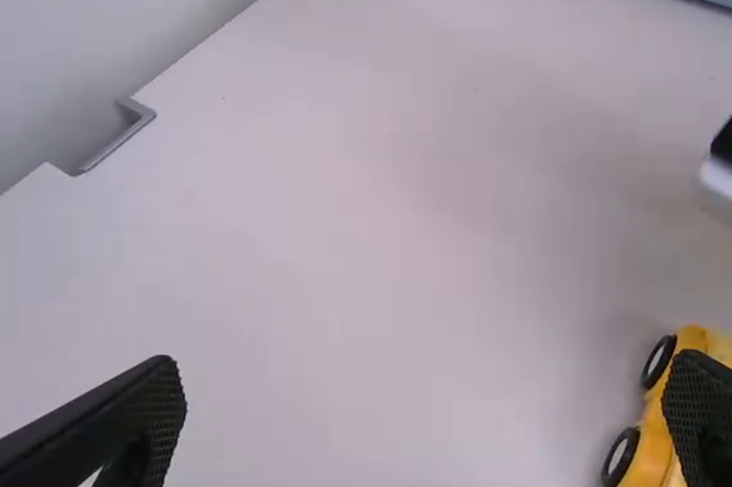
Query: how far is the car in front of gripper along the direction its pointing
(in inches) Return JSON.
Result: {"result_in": 2.2}
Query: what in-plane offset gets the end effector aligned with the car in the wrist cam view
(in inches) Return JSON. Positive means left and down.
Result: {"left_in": -3.3, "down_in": 4.1}
